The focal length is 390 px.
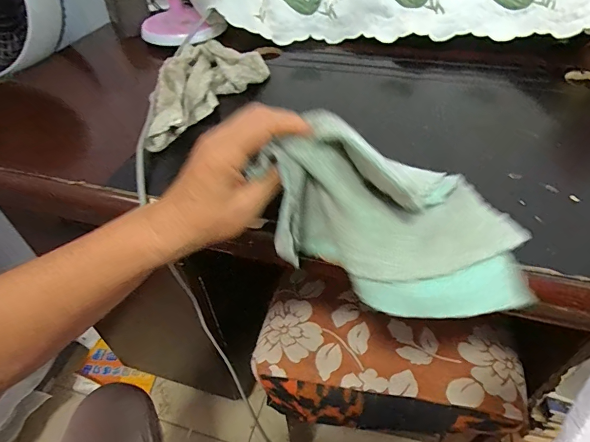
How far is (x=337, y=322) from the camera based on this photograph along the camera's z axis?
59.2 cm

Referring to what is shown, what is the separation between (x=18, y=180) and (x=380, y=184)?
40.4 centimetres

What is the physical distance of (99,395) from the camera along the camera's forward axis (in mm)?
542

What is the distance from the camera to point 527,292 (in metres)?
0.295

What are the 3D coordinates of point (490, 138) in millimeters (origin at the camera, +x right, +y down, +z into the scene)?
(294, -123, 586)

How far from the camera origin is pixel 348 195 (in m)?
0.281

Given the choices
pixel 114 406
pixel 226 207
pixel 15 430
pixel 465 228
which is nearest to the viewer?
pixel 226 207

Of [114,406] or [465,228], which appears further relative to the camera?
[114,406]

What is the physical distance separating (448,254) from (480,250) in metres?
0.030

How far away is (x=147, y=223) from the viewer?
11.60 inches

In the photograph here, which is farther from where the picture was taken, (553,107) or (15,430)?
(15,430)

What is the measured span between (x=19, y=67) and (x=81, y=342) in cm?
73.8

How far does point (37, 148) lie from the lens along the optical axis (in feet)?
2.168

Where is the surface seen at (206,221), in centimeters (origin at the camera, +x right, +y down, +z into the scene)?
(-6.3, 0.1, 28.2)

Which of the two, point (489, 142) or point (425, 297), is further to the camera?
point (489, 142)

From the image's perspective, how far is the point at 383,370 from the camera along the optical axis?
0.536m

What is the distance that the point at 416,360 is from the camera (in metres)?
0.539

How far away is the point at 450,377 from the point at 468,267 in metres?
0.291

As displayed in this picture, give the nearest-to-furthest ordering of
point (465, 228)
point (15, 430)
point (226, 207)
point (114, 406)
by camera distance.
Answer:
point (226, 207)
point (465, 228)
point (114, 406)
point (15, 430)

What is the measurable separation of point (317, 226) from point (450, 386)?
0.339 m

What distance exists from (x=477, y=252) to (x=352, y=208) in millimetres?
110

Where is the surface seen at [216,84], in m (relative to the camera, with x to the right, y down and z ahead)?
(-0.104, -0.181, 0.519)

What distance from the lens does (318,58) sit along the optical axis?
624mm
